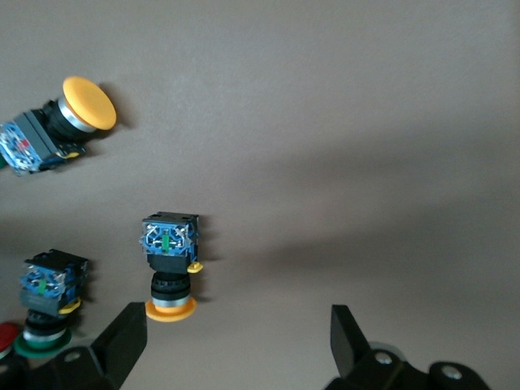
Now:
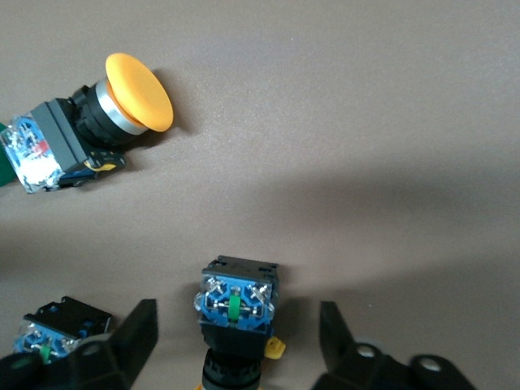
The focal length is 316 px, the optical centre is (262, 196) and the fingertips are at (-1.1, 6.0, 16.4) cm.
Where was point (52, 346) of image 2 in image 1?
[47, 279]
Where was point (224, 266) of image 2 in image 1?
[159, 217]
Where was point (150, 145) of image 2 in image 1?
[103, 137]
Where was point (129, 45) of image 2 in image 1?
[79, 64]
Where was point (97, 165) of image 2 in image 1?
[65, 154]
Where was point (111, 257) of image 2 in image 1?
[83, 218]
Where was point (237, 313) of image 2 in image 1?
[168, 246]
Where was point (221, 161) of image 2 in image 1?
[153, 146]
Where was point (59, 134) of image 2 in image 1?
[36, 134]
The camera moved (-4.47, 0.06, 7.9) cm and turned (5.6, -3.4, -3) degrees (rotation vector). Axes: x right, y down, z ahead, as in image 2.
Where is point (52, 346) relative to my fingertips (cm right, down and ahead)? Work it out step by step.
Match in image 1: (47, 279)
Lens distortion: small
Without the rotation = (47, 279) rotated by (-5.6, 3.4, 3) degrees = (63, 298)
Disparity in y = 298 - 346 = -48 px
Pixels from centre = 298 - 196 = 102 px
Depth = (focal length * move down - pixels from centre * move ahead) / disparity = (316 * 0.06 - 102 * 7.9) / (-48) = (18.96 - 805.8) / (-48) = -786.84 / (-48) = 16.4 cm
Right of the camera ~ -11.0 cm
Down from the camera ~ 7.9 cm
Offset = (right, down, depth) - fingertips = (-11.0, 7.9, 16.4) - (-1.1, 6.0, 16.4) = (-9.9, 1.9, 0.0) cm
Between the fingers? no
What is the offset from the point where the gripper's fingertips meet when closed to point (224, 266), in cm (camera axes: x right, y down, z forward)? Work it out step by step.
Match in image 1: (159, 217)
Lens distortion: small
Without the rotation = (159, 217) rotated by (-5.6, 3.4, 3) degrees = (177, 243)
Disparity in x = 177 - 224 = -47 px
Pixels from centre = 177 - 262 = -85 px
Depth = (focal length * move right - pixels from centre * move ahead) / disparity = (316 * (-4.47) - (-85) * 7.9) / (-47) = (-1412.52 - (-671.5)) / (-47) = -741.02 / (-47) = 15.8 cm
Right of the camera = (x - centre x) * depth / focal length = (224 - 262) * 15.8 / 316 = -1.9 cm
Down from the camera = (y - centre y) * depth / focal length = (266 - 196) * 15.8 / 316 = 3.5 cm
Offset = (right, down, depth) - fingertips = (-1.9, 3.5, 15.8) - (-1.1, 6.0, 16.4) = (-0.8, -2.5, -0.6) cm
Between the fingers? no
